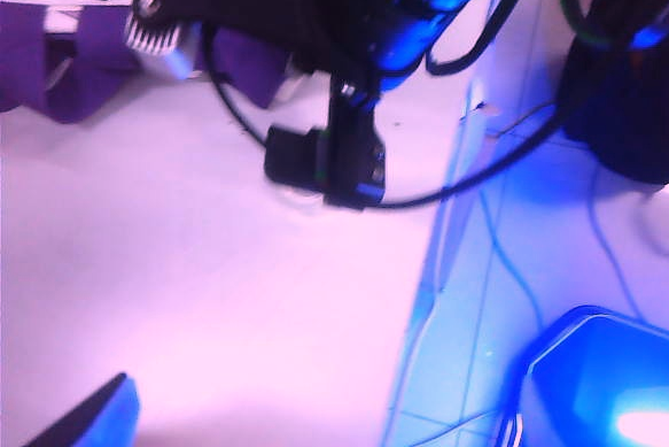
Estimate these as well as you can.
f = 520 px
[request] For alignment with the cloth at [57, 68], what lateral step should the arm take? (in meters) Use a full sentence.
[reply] To line the gripper up with the cloth at [57, 68], it needs to move 0.209 m left.
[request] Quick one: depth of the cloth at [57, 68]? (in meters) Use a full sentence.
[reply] The cloth at [57, 68] lies at roughly 0.354 m from the camera.
